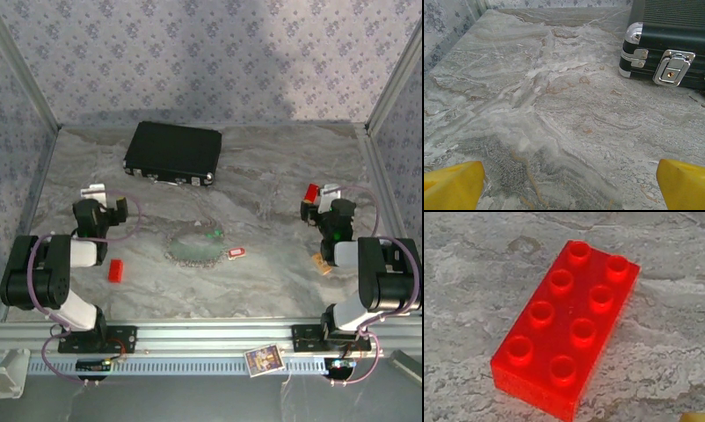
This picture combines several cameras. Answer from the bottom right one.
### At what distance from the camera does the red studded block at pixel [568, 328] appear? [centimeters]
15.5 cm

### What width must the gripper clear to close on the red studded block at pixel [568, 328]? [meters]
0.031 m

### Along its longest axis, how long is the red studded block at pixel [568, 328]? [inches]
2.5 in

